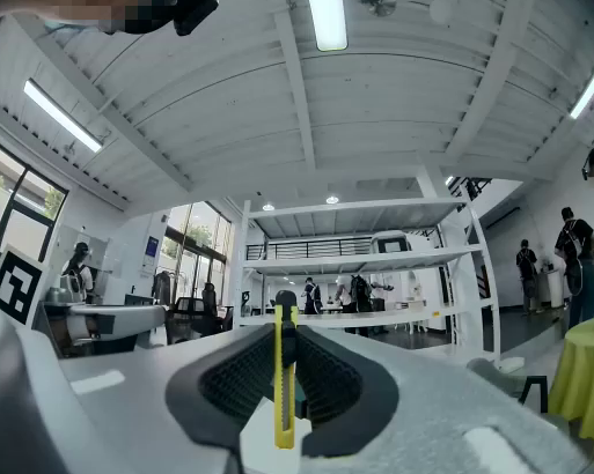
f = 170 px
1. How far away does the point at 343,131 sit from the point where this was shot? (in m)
Somewhere near 1.73 metres.
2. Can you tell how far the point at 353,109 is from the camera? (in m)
I'd estimate 1.48 metres.
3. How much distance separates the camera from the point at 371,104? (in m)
1.41 metres.
